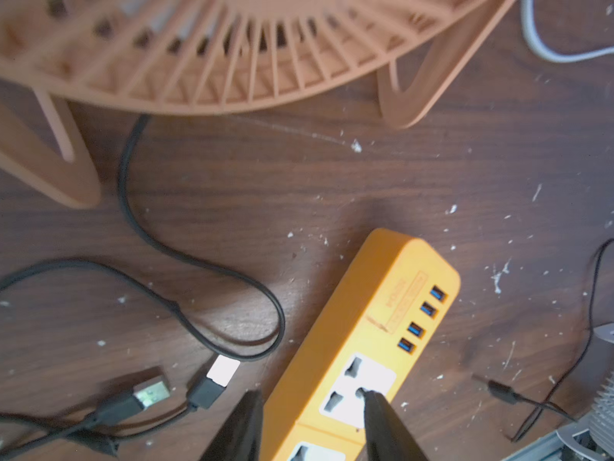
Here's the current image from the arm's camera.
strip visible: Yes.
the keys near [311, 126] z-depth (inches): Keys not visible.
